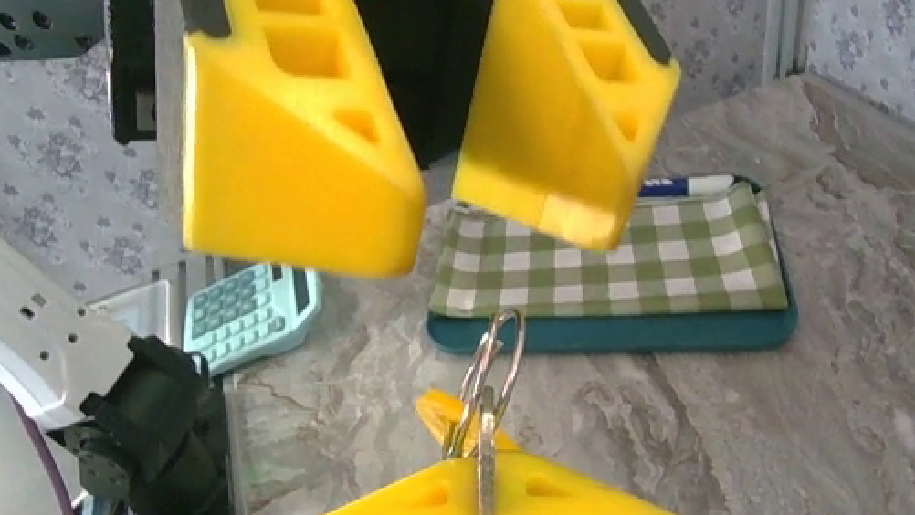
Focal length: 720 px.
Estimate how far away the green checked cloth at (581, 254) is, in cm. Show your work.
Physical size ~ 30.1 cm
Opposite edges: (440, 262), (776, 244)
Size in the image = sqrt((776 - 440)**2 + (262 - 244)**2) = 336 px
Depth = focal length * physical size / size in the image = 720 * 30.1 / 336 = 64.5 cm
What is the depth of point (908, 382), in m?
0.511
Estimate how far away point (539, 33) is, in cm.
12.8
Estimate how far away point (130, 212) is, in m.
0.737
